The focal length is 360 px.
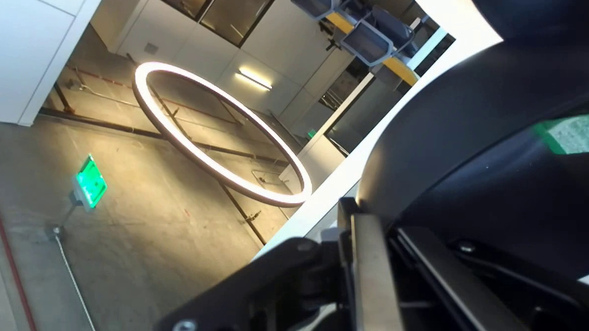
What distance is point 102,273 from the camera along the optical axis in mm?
2422

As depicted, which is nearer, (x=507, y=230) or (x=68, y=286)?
(x=507, y=230)

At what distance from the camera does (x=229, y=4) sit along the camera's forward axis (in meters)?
6.22

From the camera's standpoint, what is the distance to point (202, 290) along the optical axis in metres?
2.88

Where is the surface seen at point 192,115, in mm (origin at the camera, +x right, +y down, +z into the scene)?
(-1514, -737, 5375)

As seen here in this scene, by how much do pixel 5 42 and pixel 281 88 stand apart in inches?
213.63

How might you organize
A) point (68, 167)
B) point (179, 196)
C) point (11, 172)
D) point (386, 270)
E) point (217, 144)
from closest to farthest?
1. point (386, 270)
2. point (11, 172)
3. point (68, 167)
4. point (179, 196)
5. point (217, 144)

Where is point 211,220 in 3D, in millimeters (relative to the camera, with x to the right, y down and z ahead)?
(-841, 564, 3689)

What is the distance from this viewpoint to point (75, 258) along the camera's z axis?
7.809ft

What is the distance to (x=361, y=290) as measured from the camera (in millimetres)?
87

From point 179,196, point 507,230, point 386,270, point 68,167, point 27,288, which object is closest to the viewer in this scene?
point 386,270

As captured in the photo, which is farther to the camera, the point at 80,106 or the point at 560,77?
the point at 80,106

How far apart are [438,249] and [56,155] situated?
3532mm

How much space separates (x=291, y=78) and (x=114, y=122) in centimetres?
444.0

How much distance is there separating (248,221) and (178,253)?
1210 mm

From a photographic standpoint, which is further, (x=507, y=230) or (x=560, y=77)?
(x=507, y=230)

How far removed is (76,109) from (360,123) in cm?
435.2

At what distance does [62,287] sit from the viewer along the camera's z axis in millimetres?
2177

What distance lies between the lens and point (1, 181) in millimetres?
2488

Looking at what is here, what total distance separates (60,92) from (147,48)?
89.12 inches

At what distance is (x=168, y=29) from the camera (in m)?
5.65

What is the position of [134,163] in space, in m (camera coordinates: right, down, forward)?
(-1.594, -0.022, 3.604)

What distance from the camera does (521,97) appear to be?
10.4cm
